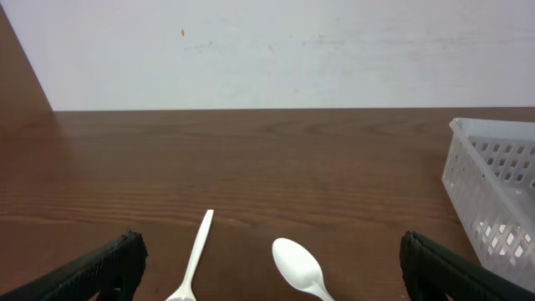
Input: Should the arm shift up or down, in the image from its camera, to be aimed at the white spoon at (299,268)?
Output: down
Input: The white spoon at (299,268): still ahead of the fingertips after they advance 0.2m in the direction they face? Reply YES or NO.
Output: NO
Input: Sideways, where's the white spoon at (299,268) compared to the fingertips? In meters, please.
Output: 0.03 to the right
